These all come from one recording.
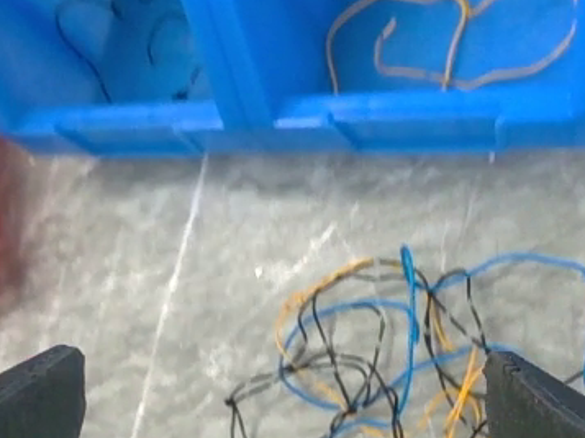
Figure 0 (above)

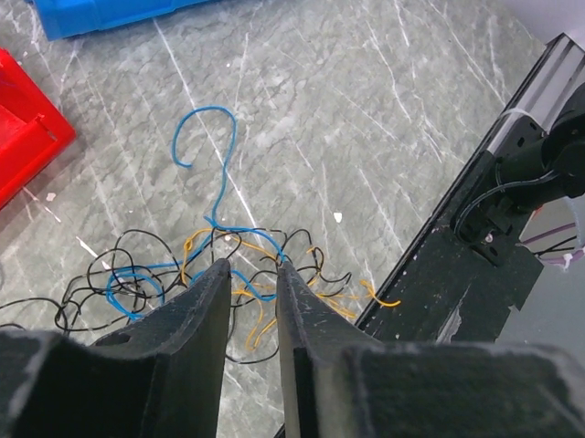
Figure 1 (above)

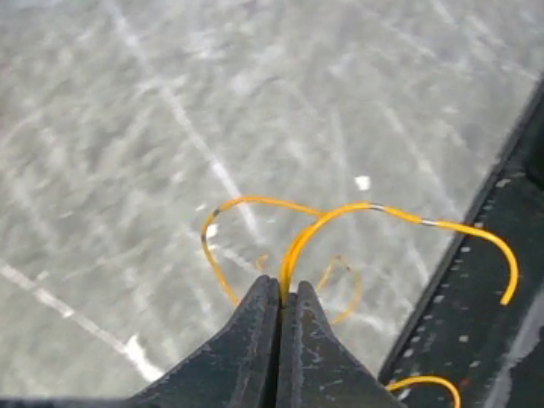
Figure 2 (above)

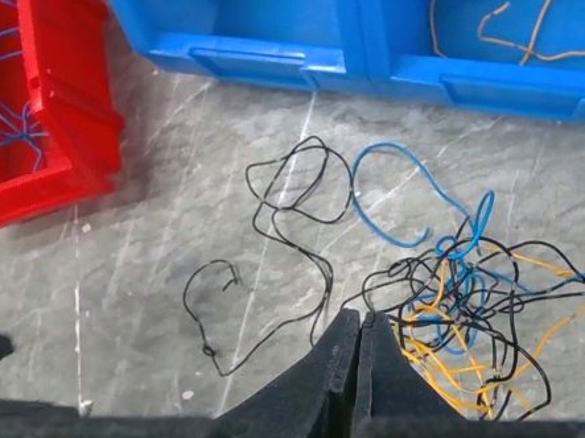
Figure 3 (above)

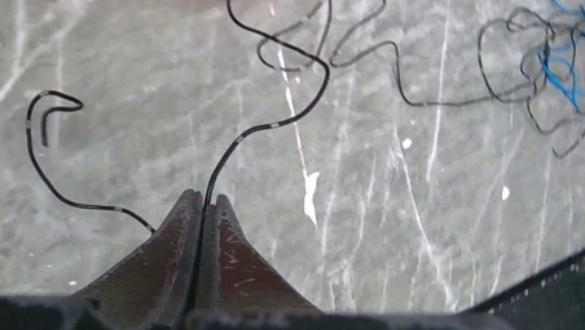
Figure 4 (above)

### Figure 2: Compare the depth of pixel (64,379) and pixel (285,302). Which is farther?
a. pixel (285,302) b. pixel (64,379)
b.

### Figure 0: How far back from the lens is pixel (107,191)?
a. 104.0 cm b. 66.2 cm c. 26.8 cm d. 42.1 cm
d.

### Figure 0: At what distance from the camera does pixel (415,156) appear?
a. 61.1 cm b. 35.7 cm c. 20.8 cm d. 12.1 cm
b.

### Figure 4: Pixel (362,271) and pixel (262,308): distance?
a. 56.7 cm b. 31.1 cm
b.

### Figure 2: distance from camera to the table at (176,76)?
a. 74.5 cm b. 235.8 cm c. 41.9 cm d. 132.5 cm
c.

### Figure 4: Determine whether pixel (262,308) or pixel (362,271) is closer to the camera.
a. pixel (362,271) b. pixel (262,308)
b.

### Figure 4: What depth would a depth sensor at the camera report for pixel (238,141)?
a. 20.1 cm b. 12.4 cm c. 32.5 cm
c.

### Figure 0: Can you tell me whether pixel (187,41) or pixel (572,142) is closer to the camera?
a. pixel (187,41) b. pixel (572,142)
b.

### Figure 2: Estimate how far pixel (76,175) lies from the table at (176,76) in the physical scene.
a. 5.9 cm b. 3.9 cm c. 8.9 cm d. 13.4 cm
c.

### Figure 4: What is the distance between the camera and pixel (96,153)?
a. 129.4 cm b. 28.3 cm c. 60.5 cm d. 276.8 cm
b.

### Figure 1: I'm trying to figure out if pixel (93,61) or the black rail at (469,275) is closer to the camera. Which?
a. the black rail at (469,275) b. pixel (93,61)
b.

